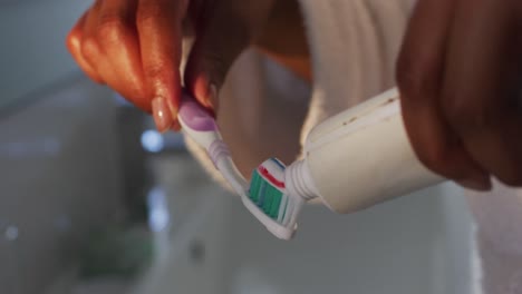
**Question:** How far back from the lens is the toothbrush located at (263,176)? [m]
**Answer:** 0.411 meters or so.

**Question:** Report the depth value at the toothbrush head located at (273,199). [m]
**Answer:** Looks like 0.404 meters.

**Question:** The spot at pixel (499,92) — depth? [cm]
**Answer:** Its depth is about 31.9 centimeters.

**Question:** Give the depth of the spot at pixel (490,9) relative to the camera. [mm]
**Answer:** The camera is 319 millimeters from the spot at pixel (490,9).

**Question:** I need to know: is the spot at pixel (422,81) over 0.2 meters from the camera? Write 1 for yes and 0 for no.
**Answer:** 1

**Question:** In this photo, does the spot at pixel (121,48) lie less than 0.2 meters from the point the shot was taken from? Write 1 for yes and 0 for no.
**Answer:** 0

